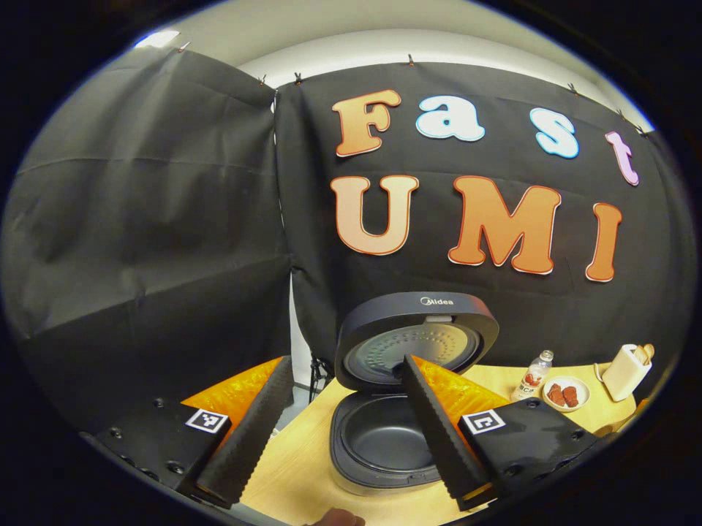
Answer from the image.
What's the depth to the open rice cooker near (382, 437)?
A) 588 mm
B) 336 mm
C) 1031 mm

B

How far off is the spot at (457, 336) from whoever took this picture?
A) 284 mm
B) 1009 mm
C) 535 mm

A

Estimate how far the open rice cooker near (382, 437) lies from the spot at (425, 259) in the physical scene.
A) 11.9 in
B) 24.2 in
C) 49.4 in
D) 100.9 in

B

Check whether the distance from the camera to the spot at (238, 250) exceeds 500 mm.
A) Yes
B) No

A

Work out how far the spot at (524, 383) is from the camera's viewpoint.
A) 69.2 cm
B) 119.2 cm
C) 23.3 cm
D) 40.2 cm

D

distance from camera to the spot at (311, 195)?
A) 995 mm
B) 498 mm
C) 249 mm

A

